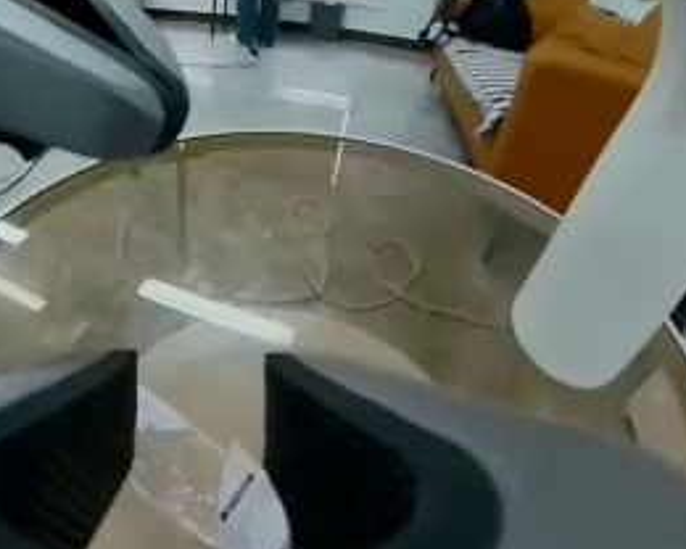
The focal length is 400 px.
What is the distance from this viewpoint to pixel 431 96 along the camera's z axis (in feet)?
7.355

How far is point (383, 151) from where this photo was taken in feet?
1.646

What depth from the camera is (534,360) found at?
1.007 ft

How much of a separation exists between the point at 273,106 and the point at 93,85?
1.788 meters

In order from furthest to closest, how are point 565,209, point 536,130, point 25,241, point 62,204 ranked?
point 565,209, point 536,130, point 62,204, point 25,241

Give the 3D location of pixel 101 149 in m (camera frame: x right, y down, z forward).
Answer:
(-0.061, -0.030, 0.086)

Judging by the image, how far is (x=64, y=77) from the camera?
70mm

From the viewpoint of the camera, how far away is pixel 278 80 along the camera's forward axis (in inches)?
77.75

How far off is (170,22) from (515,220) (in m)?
3.376

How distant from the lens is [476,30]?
1682mm

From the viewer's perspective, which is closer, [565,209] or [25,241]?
[25,241]

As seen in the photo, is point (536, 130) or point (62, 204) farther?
point (536, 130)

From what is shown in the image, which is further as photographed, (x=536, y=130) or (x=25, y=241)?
(x=536, y=130)

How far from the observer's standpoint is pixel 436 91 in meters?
2.347

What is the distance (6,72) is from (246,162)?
408 mm

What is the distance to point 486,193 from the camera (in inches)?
19.20

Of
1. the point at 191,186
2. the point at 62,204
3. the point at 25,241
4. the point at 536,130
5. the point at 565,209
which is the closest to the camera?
the point at 25,241

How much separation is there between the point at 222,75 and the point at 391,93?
96.4 cm

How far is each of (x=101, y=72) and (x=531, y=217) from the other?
48.0 centimetres

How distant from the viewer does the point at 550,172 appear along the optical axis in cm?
97.4

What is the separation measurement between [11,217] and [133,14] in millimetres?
266

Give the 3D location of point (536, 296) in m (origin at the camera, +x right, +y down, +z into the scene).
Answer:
(0.142, 0.021, 0.309)

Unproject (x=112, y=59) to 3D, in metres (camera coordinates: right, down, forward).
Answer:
(-0.057, -0.054, 0.080)
